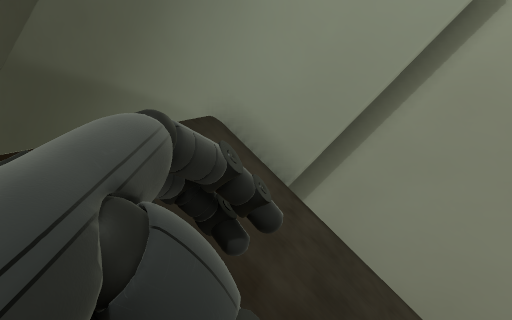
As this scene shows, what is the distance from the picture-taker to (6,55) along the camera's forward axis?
70.9 centimetres

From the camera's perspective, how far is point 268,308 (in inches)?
12.19

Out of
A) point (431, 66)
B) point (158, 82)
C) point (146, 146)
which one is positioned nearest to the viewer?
point (146, 146)

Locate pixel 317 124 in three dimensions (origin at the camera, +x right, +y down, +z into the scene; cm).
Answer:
(7.9, -4.6, 51.6)

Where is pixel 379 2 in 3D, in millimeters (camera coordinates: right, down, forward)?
(144, -183, 468)

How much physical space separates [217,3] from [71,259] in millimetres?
511

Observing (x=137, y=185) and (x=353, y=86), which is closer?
(x=137, y=185)

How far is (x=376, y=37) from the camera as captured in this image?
0.476m

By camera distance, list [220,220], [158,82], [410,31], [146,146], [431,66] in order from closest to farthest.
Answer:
[146,146], [220,220], [410,31], [431,66], [158,82]

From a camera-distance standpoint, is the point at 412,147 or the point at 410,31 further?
the point at 412,147

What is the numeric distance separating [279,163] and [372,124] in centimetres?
13.5

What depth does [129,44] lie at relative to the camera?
0.579 metres

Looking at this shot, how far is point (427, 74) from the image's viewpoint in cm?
50.7

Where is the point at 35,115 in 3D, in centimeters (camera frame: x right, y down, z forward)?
(-36.0, -7.3, 65.6)

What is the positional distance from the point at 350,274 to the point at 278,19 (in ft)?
1.054

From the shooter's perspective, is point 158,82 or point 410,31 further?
point 158,82

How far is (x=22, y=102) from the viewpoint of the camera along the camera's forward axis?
2.165ft

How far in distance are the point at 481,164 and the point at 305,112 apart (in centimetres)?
23.0

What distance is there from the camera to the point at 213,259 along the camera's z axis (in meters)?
0.095

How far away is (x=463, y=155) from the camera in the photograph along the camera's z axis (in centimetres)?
51.1

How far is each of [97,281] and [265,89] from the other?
0.471m

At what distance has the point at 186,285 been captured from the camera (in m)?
0.086

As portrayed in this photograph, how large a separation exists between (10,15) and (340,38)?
0.571 metres
